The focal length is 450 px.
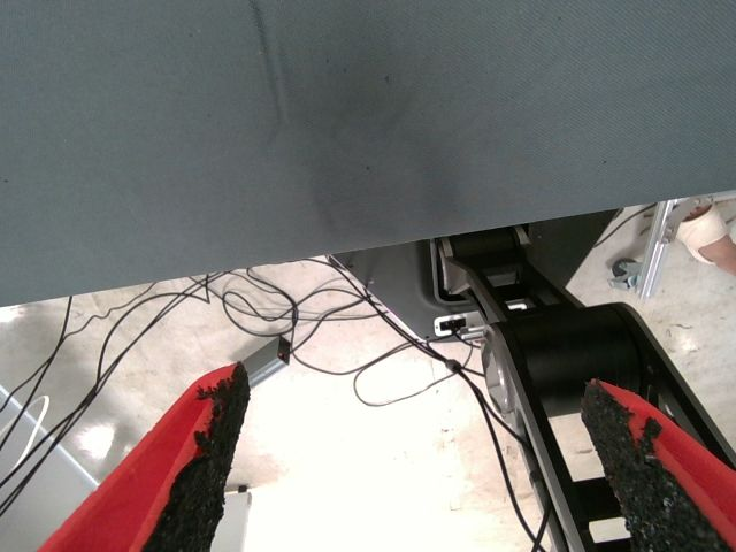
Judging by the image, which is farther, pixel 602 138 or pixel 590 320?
pixel 590 320

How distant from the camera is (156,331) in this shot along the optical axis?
136.7 cm

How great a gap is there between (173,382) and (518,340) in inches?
52.34

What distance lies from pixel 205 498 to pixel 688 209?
135.2cm

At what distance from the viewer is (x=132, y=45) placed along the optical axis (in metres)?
0.167

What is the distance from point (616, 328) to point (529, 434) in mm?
164

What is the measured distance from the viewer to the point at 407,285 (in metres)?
0.942

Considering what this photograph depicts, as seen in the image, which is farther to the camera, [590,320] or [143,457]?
[590,320]

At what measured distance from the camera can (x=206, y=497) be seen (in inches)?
2.80

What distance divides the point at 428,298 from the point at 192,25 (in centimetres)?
83.0

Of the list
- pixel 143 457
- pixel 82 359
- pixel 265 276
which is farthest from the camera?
pixel 82 359

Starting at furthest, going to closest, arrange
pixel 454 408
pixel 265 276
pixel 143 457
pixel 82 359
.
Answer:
pixel 454 408, pixel 82 359, pixel 265 276, pixel 143 457

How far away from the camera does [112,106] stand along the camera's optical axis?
179 millimetres

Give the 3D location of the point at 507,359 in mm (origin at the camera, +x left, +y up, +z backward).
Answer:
(-145, -86, -490)

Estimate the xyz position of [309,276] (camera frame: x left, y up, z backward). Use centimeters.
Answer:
(19.0, 1.2, -129.4)

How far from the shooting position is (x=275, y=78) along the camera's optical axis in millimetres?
179

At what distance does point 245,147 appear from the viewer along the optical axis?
0.194 m

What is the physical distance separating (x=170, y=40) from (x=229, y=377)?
147 mm

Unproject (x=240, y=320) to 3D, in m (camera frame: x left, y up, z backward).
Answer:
(0.413, -0.121, -1.368)

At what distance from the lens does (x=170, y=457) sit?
0.218ft

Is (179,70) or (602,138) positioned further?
(602,138)

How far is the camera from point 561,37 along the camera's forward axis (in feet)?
0.590

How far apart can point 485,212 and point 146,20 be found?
0.164m
